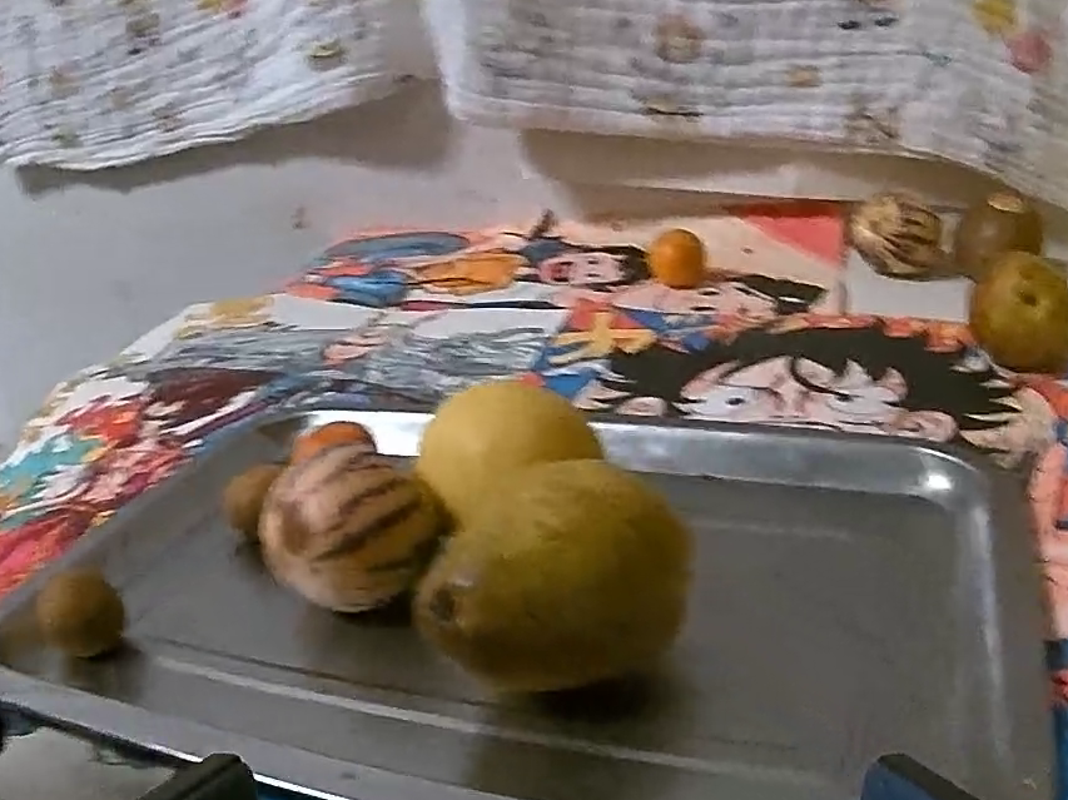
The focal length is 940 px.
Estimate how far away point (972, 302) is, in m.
0.373
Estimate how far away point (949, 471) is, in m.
0.292
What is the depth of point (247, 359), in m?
0.467
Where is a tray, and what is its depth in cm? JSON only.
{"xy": [864, 610], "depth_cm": 24.7}
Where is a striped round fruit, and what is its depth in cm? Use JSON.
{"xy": [349, 530], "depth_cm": 24.7}
